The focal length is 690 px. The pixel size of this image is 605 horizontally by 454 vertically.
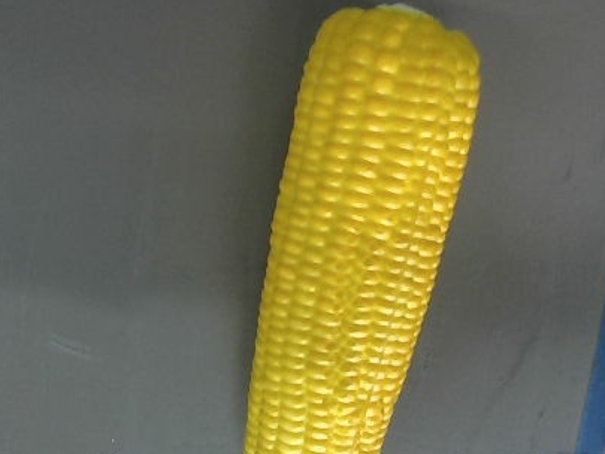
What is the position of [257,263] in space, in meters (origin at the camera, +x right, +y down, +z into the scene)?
(-0.015, 0.012, 0.233)

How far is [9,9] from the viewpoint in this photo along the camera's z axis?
0.217 metres

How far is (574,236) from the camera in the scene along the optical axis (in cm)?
23.5

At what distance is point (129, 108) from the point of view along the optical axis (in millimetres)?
223

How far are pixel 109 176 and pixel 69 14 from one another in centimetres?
5.3

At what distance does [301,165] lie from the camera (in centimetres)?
19.2

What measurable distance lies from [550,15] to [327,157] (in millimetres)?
96

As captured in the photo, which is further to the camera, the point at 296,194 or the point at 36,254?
the point at 36,254

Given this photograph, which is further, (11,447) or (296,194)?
(11,447)

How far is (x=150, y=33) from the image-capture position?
0.220 m

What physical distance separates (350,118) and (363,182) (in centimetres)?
1.7

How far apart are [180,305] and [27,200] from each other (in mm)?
61

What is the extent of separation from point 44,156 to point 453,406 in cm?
16.3

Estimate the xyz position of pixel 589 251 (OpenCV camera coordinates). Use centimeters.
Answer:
(9.7, 0.8, 23.6)

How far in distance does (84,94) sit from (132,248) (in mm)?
53

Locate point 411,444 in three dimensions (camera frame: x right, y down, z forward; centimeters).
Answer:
(3.8, 7.6, 24.5)

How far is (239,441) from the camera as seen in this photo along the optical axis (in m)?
0.242

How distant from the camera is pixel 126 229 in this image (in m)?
0.229

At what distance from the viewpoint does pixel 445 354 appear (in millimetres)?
240

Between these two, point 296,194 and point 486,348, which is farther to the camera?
point 486,348

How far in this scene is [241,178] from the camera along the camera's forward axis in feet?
0.748
